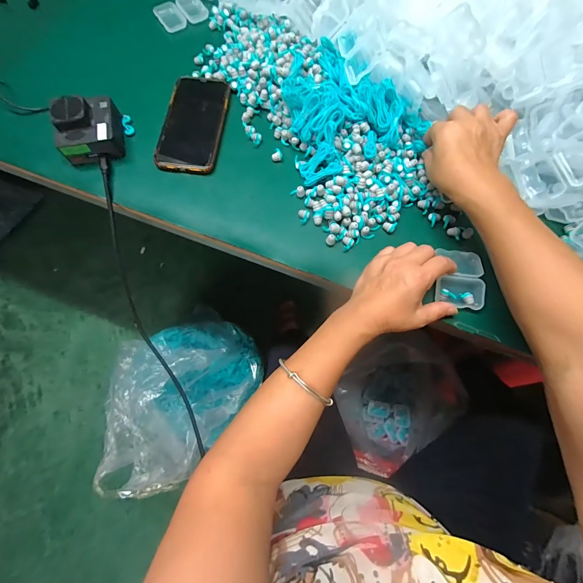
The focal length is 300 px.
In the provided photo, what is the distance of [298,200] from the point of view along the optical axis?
39.2 centimetres

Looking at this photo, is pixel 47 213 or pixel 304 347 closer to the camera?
pixel 304 347

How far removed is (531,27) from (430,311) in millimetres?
394

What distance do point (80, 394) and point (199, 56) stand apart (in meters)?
0.998

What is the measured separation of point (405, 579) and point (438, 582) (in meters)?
0.023

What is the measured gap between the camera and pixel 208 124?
42.0 centimetres

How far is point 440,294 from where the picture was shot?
1.137 feet

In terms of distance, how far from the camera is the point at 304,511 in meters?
0.345

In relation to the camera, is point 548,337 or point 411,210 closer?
point 548,337

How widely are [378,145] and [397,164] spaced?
38 millimetres

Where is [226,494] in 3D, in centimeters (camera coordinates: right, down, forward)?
(-4.9, 15.4, 22.5)

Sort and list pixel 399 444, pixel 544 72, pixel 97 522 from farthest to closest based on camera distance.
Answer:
pixel 97 522 > pixel 399 444 > pixel 544 72

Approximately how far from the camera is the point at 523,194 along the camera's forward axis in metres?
0.386

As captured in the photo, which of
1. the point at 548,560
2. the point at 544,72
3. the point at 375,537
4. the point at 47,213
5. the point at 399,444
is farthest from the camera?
the point at 47,213

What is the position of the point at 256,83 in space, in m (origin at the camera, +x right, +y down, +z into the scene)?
(-0.049, -0.296, 0.426)

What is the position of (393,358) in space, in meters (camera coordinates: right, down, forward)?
(0.218, 0.145, 0.634)

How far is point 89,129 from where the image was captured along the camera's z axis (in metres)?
0.384

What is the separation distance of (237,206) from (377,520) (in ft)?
1.298

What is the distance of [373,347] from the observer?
2.099ft

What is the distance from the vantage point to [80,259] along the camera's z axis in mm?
1050

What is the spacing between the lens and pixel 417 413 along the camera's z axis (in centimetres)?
71.8

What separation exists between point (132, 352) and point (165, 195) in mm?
415
